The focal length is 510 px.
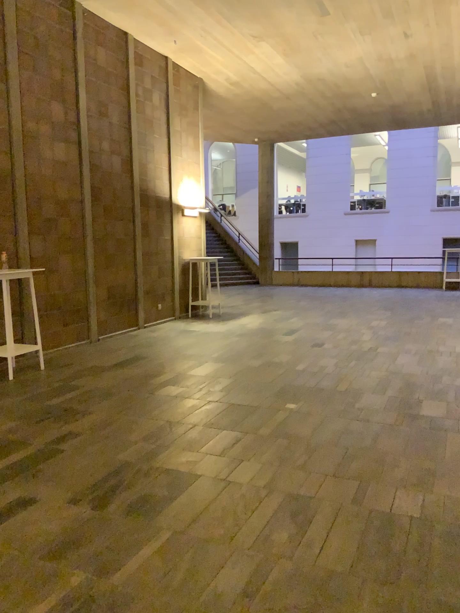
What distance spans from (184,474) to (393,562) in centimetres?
136

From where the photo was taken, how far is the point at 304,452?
347cm

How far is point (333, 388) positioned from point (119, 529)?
109 inches

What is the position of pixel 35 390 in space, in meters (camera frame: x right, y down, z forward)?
(-1.87, 0.88, 4.93)

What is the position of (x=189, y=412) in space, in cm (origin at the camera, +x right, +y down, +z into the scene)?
(-34, 95, 434)

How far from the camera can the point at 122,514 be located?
8.92ft

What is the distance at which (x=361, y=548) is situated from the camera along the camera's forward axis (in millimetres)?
2393

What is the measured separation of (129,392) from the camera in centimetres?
488

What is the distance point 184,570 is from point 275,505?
28.4 inches

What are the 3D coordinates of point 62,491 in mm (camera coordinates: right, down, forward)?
(-981, 1125, 2996)

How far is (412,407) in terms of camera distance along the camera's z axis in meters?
4.28

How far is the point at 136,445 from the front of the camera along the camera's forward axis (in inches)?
143

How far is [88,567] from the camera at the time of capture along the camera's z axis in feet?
7.46

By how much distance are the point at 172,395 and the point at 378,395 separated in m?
1.89

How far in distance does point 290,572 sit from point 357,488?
89 cm

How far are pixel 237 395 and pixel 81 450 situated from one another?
5.36 ft

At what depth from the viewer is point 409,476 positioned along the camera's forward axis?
3111 mm

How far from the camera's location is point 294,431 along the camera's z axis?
12.7 ft
